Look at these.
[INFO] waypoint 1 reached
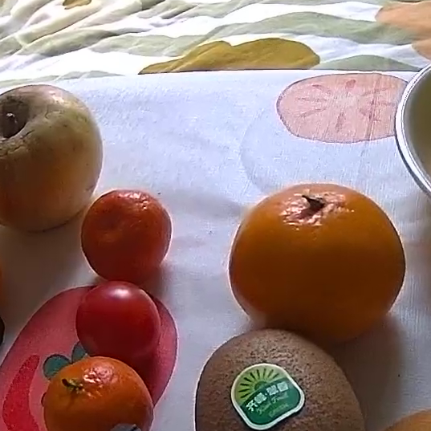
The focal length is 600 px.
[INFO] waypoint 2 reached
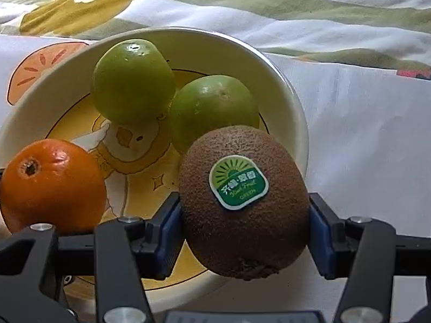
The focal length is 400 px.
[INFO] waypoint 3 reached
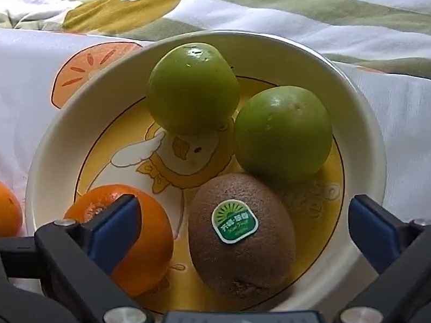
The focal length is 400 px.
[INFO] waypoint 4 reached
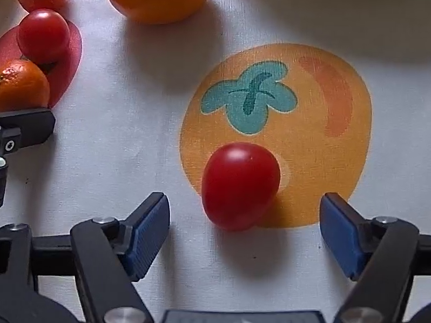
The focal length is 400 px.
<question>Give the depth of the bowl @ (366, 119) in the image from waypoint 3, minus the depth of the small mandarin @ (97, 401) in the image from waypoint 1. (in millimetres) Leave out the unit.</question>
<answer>29</answer>
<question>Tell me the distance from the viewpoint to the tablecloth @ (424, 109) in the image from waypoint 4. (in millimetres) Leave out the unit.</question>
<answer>186</answer>
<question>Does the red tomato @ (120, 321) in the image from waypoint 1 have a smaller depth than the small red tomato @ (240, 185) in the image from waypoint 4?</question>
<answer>no</answer>
